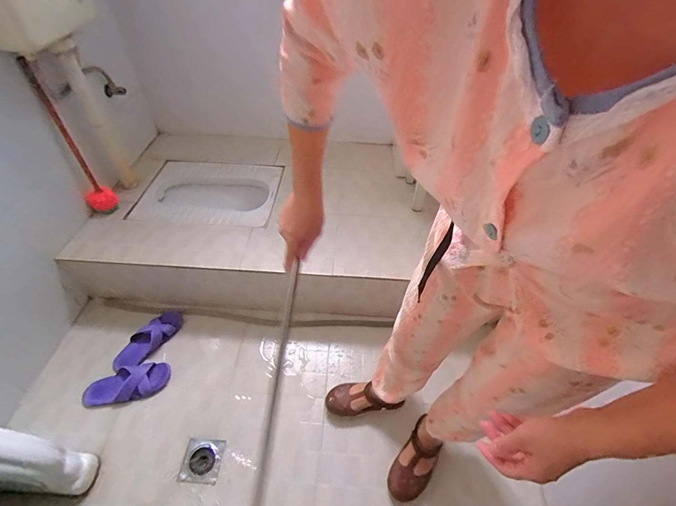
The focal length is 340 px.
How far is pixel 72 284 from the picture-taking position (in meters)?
1.211

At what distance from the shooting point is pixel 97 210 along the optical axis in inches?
50.42

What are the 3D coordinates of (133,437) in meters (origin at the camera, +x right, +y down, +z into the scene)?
(-0.589, 0.533, 0.993)

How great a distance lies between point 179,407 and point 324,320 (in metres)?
0.530

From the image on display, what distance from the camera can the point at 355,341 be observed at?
1194 millimetres

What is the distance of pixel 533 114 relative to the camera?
6.51 inches

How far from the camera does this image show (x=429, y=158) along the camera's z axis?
29.9 cm

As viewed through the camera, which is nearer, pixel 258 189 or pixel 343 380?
pixel 343 380

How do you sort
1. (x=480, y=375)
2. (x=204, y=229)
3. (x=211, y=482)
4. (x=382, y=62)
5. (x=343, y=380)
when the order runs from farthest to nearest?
1. (x=204, y=229)
2. (x=343, y=380)
3. (x=211, y=482)
4. (x=480, y=375)
5. (x=382, y=62)

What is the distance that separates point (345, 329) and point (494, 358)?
0.687 meters

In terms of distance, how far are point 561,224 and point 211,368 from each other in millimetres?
1183

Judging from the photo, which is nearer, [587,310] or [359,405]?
[587,310]

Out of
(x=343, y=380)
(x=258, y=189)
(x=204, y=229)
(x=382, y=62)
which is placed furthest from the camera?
(x=258, y=189)

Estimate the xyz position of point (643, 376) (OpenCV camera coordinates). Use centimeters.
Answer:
(32.0, 12.9, 36.1)

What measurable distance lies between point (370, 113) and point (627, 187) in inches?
60.23

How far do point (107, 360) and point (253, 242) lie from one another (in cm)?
64.5

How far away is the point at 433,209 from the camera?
1.257 metres

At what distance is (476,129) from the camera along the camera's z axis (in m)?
0.209

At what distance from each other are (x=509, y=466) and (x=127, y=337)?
4.168 feet

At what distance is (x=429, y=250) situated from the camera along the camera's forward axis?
23.08 inches

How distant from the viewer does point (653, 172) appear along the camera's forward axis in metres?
0.142

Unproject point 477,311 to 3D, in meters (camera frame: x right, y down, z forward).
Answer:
(0.231, 0.097, 0.570)

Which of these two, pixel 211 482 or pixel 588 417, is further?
pixel 211 482
